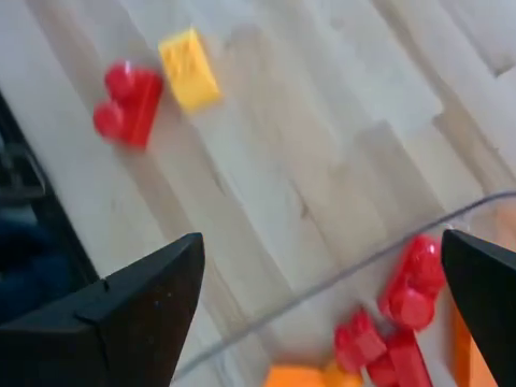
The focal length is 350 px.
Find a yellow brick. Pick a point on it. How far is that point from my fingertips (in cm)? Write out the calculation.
Where the fingertips would meet: pixel (332, 251), depth ≈ 10.9 cm
Yellow brick: pixel (196, 90), depth ≈ 28.4 cm
Ahead = object depth - fingertip depth = 28.4 - 10.9 = 17.5 cm
Right of the fingertips ≈ -9.3 cm
Down from the fingertips ≈ -10.0 cm
Straight-line distance = sqrt(ahead^2 + right^2 + down^2) = sqrt(17.5^2 + (-9.3)^2 + (-10.0)^2) = 22.2 cm
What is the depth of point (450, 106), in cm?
26.9
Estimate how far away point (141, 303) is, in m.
0.070
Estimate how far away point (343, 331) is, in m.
0.258
